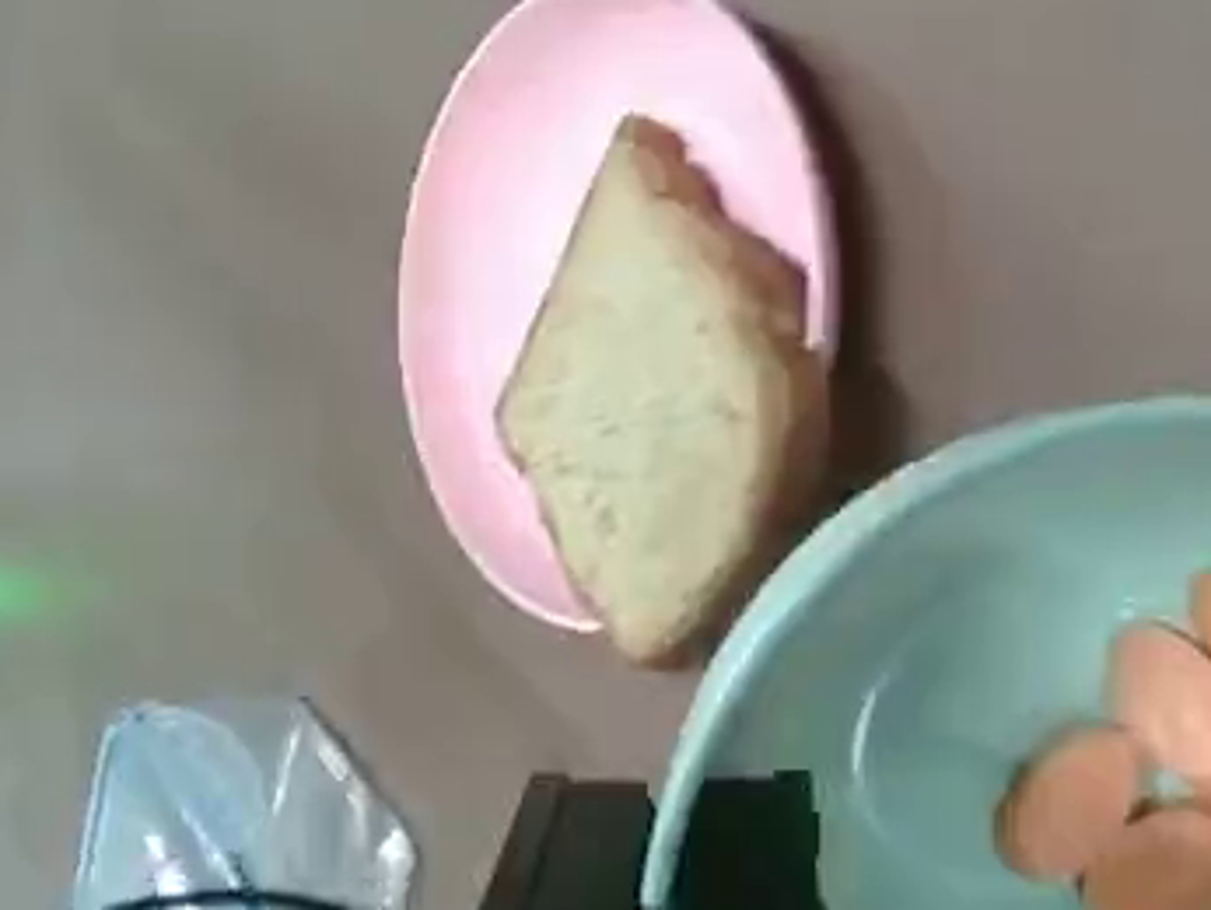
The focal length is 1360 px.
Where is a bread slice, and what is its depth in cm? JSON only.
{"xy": [663, 397], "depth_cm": 36.6}
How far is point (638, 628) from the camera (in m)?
0.365
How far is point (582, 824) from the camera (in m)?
0.133
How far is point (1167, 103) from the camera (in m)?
0.305
